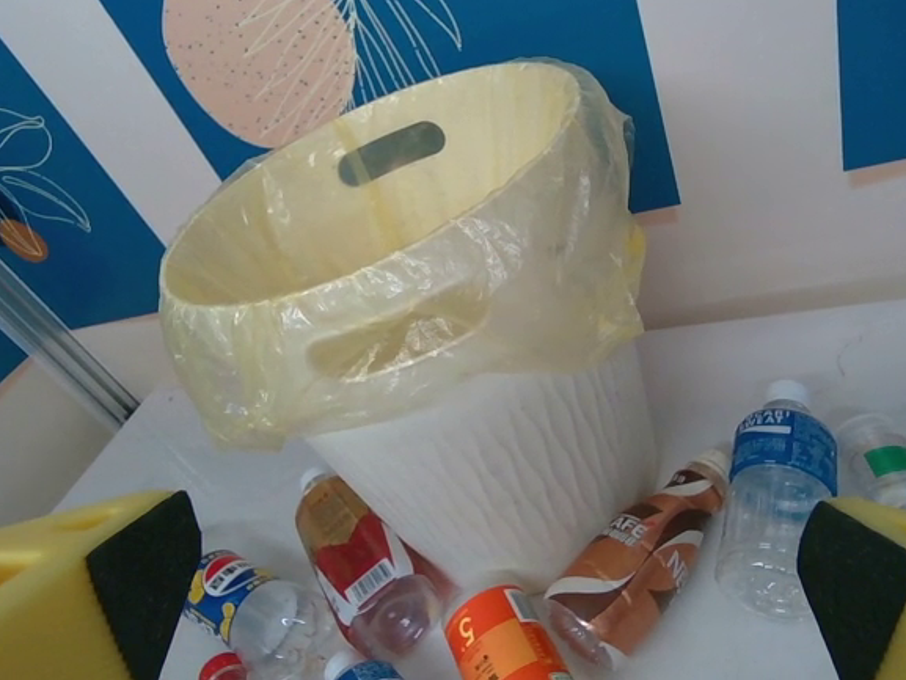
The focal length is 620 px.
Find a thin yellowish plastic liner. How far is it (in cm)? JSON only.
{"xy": [463, 288], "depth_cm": 26.5}
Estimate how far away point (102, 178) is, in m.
0.634
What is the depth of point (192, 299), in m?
0.333
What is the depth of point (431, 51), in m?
0.482
